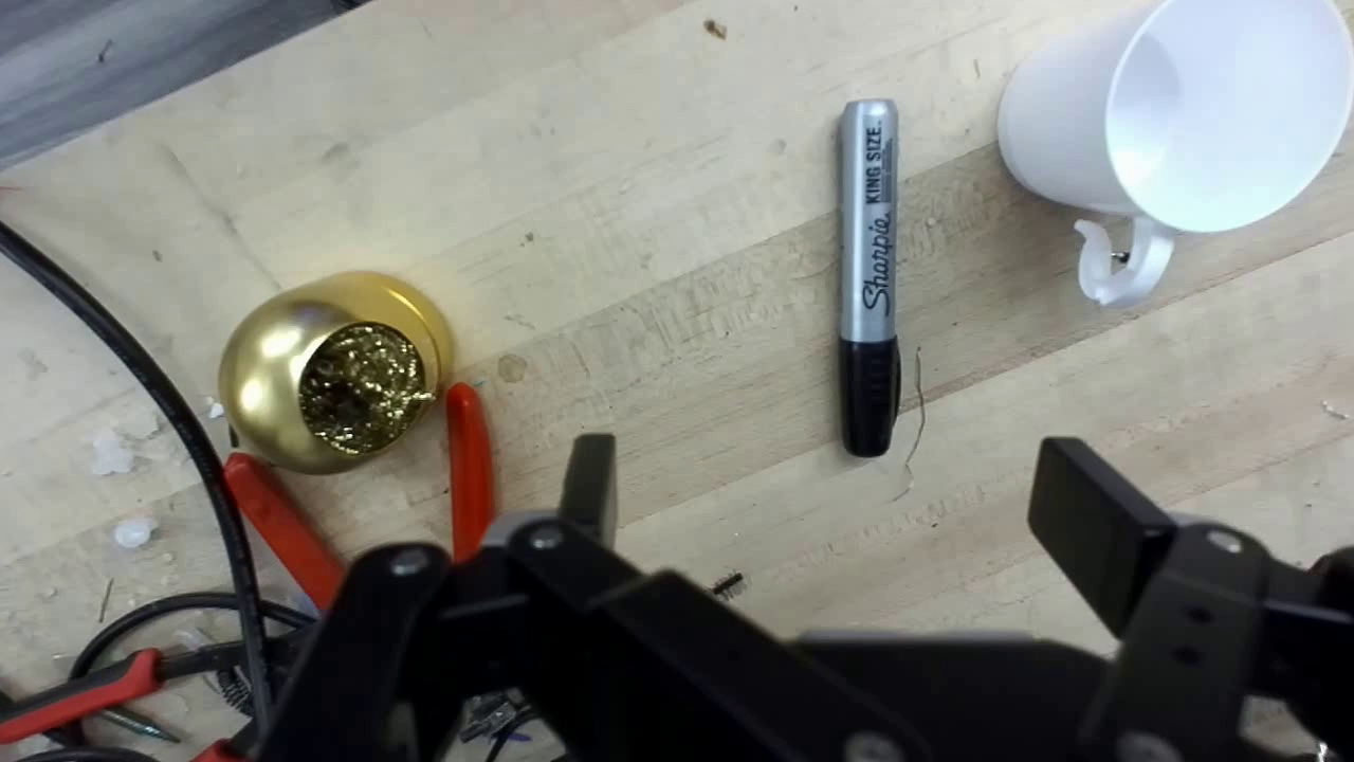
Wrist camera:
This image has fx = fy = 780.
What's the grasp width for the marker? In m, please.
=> 0.020
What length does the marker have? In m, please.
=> 0.139
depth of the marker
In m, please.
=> 0.306
